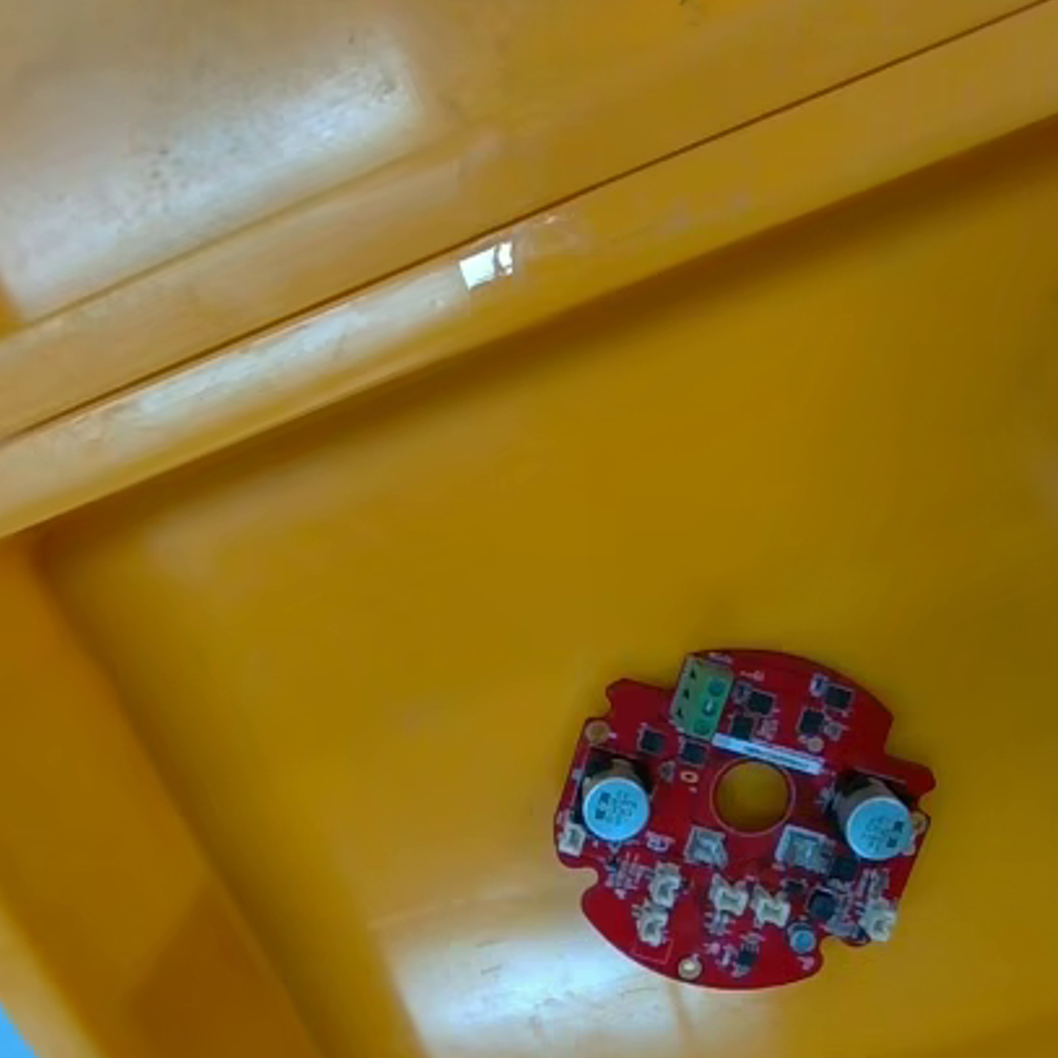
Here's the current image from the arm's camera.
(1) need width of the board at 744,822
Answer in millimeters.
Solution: ~90 millimeters
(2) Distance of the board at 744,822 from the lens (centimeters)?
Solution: ~26.0 centimeters
